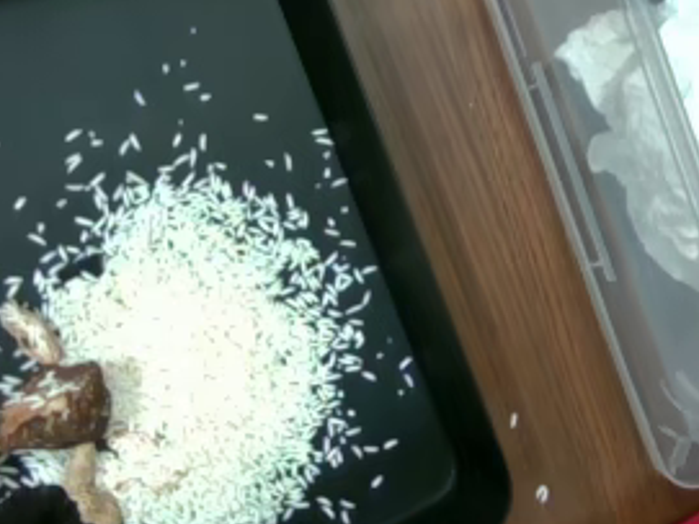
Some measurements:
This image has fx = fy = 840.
**At what distance from the camera does the surface at (168, 78) appear?**
33.8 cm

**depth of the surface at (313, 403)**
34.9 cm

**Can you tell how far the surface at (310, 445) is from the camera?**
34.9 cm

**how far away is the surface at (88, 403) from the camera in this shot**
30.9 cm

**The surface at (328, 287) from the surface at (168, 78), distance?**
10.2 cm

**Any idea how far the surface at (88, 403) is from the surface at (313, 403)?**
8.5 cm

**Checking: how far is the surface at (328, 287) from my camera right now?**
34.9 cm

